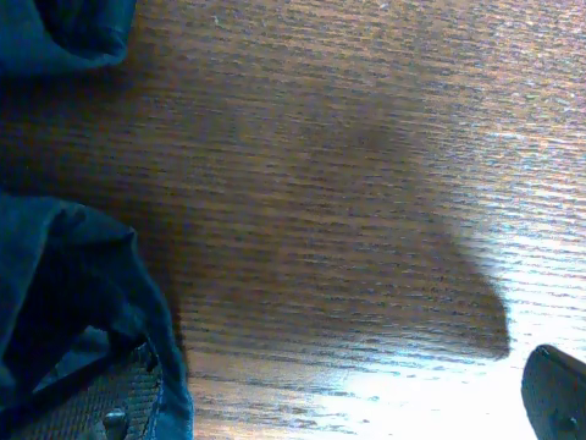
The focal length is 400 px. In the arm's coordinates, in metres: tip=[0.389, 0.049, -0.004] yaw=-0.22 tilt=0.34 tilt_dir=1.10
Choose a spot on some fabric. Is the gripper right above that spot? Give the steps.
Fabric: at (56, 295)
Spot straight below the gripper: (337, 354)
Offset right in the picture: about -0.063 m
Offset up in the picture: about 0.018 m
Picture right, in the arm's axes = (cos(yaw), sin(yaw)) = (cos(-0.22), sin(-0.22)) = (0.976, -0.218)
Picture up, in the arm's axes = (-sin(yaw), cos(yaw)) = (0.218, 0.976)
Move = offset right * picture right + offset up * picture up = -0.063 * (0.976, -0.218) + 0.018 * (0.218, 0.976) = (-0.058, 0.031) m
Goal = tip + move = (0.389, 0.049) + (-0.058, 0.031) = (0.331, 0.080) m
Length of the move = sqrt((-0.058)^2 + 0.031^2) = 0.066 m
Lined up (within 0.02 m)? 0.066 >= 0.02, so no
